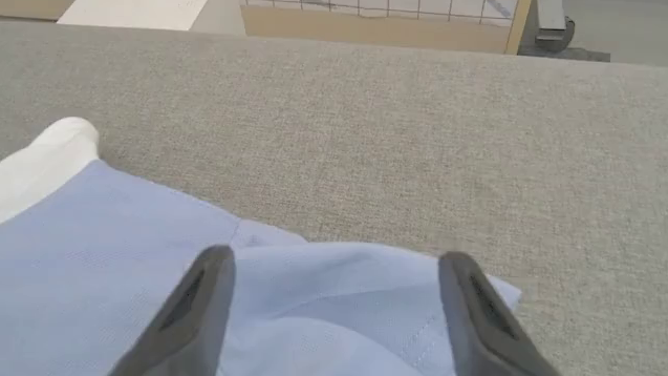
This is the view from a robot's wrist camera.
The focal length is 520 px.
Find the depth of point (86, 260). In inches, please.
7.7
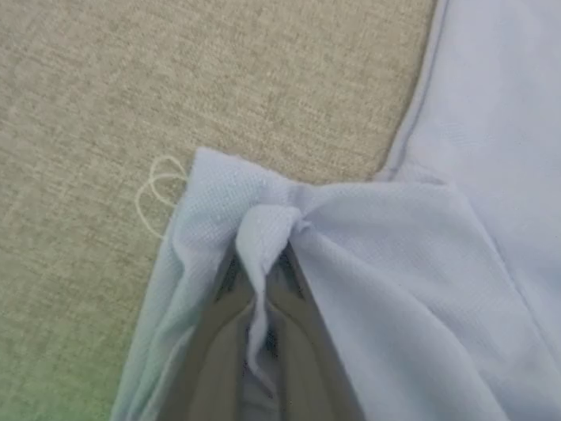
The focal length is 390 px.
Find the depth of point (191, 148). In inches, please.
3.9
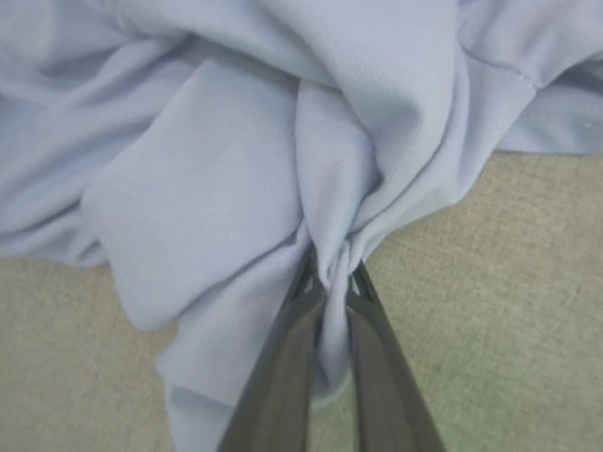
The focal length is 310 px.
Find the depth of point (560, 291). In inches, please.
3.8
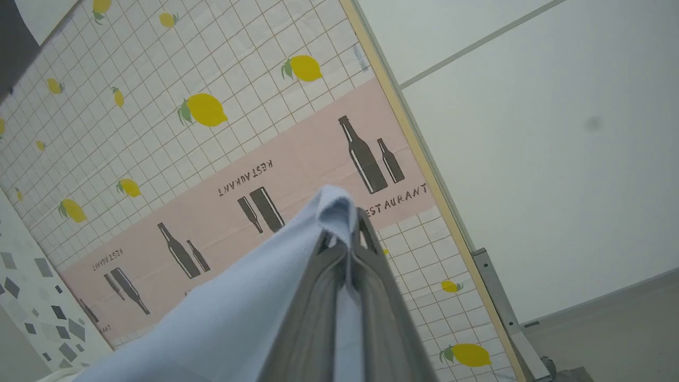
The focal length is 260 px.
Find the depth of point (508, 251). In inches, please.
30.5
